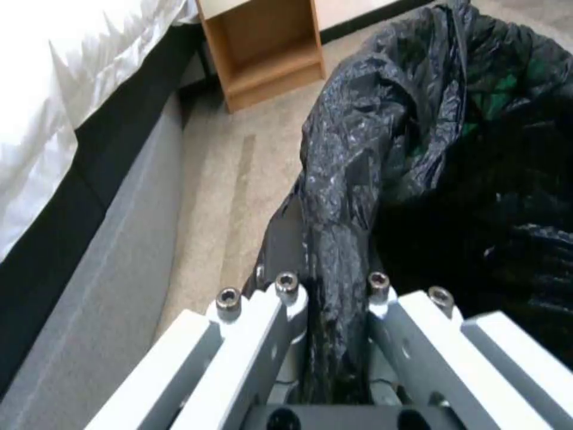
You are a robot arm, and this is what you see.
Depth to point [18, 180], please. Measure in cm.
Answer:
33.2 centimetres.
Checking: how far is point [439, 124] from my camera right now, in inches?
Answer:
I'd say 6.3 inches.
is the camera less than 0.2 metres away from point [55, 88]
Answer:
No.
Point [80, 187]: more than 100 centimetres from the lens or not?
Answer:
No.
